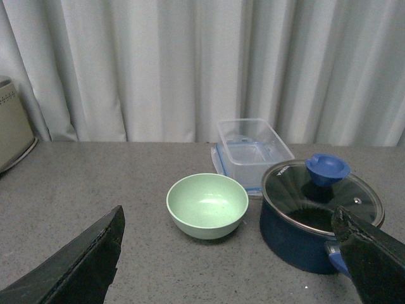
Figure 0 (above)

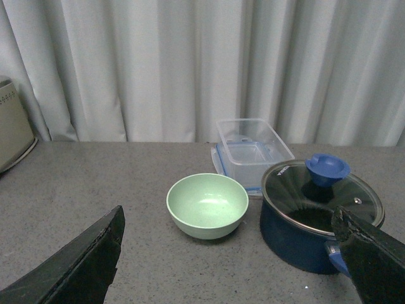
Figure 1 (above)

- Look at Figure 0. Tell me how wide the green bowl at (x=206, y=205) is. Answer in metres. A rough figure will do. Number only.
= 0.13
